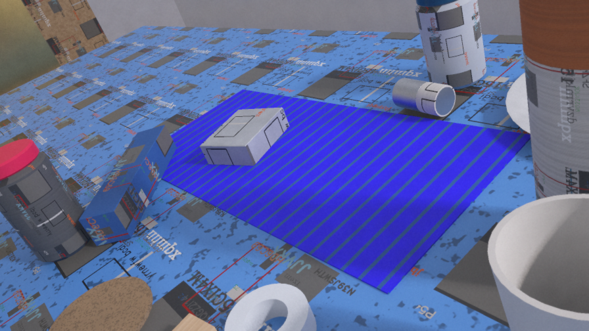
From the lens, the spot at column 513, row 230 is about 0.22 m away.
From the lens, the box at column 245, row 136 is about 0.56 m away.
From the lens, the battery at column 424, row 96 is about 0.51 m away.
